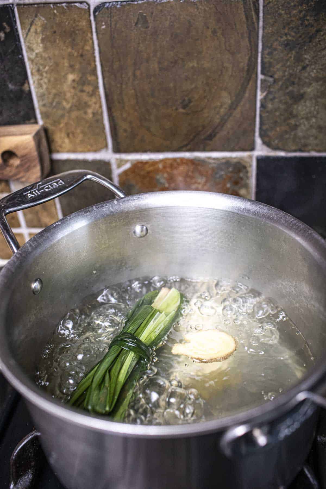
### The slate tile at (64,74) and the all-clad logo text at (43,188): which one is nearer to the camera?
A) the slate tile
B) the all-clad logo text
B)

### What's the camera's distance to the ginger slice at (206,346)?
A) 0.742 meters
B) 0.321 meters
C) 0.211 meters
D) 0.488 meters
D)

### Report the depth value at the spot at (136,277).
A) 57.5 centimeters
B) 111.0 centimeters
A)

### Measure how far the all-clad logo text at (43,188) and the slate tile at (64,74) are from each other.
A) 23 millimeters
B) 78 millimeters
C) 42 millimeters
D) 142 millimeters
D)

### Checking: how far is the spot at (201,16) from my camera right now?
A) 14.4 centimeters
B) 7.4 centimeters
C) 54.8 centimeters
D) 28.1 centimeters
C)

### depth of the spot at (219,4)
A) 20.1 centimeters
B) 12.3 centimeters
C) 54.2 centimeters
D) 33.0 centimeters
C)

